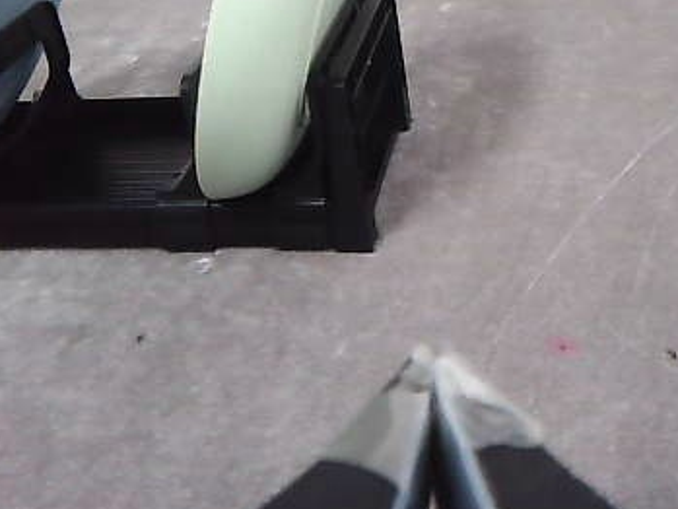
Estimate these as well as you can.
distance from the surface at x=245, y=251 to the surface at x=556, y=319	13.9 centimeters
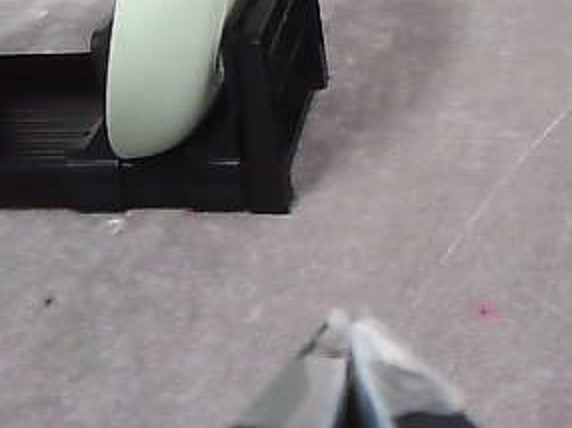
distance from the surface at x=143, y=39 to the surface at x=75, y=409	12.0 centimeters
